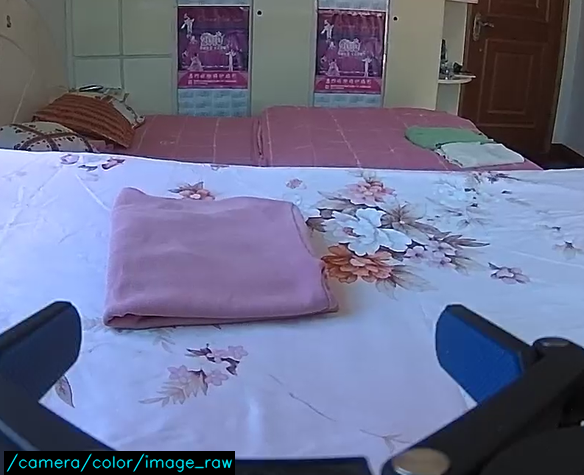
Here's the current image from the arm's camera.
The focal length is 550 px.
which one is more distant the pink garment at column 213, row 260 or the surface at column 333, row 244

surface at column 333, row 244

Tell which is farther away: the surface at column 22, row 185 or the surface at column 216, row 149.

surface at column 216, row 149

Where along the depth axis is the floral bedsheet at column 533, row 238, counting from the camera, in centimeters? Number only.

74.3

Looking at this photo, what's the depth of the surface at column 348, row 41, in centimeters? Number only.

277.5

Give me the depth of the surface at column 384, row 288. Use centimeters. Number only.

62.0

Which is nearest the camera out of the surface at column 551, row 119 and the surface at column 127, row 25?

surface at column 127, row 25

